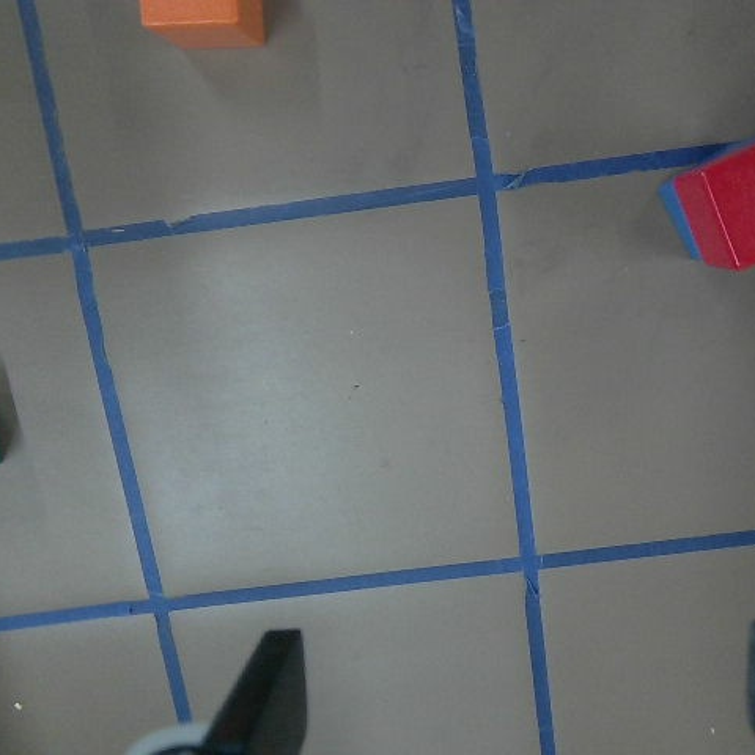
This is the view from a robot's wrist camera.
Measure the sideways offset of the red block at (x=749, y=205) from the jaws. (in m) right 0.117
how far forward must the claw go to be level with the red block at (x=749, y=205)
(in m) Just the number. 0.190
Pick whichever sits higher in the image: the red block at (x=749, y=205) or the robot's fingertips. the red block at (x=749, y=205)
